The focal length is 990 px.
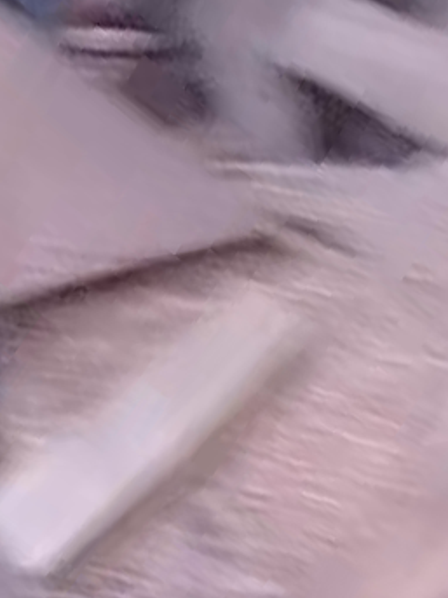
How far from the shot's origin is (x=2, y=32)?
1999mm

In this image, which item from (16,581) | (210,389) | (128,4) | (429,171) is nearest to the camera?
(16,581)

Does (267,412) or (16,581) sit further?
(267,412)

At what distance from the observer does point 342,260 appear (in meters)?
1.179

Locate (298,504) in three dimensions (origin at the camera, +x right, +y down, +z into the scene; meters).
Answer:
(0.076, 0.206, 0.988)

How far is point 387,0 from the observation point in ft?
4.756

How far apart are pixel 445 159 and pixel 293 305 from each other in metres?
0.318

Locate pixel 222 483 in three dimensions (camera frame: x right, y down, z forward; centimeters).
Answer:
(-0.1, 18.2, 97.2)

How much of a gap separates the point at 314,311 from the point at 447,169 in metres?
0.291

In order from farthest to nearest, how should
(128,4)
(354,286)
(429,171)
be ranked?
1. (128,4)
2. (429,171)
3. (354,286)

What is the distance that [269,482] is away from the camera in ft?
3.237

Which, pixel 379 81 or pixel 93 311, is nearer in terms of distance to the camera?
pixel 93 311

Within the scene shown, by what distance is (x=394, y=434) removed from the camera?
101.5cm

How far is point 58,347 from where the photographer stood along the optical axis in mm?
1019

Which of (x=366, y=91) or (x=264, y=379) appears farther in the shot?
(x=366, y=91)

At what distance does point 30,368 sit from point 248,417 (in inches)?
9.01

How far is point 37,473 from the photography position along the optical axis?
89.7cm

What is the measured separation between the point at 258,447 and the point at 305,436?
0.050m

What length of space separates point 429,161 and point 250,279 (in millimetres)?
322

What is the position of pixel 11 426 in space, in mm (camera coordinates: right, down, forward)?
(-215, 128, 987)

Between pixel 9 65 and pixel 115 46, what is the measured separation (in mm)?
217

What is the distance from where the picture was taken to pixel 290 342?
3.357 ft

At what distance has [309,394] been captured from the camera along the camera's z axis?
3.331 feet
